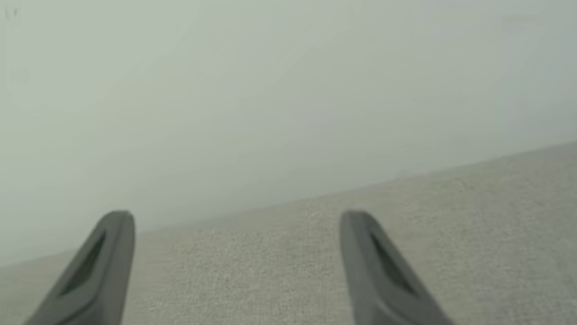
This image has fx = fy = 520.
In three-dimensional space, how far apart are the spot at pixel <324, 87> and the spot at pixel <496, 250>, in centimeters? 32.8 cm.
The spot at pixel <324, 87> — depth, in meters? 0.628 m.
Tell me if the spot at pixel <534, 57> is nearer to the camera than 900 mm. Yes.
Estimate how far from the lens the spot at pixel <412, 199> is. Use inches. 17.4 in.
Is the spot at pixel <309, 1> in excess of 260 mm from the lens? Yes.
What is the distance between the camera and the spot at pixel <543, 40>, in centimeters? 59.3 cm.
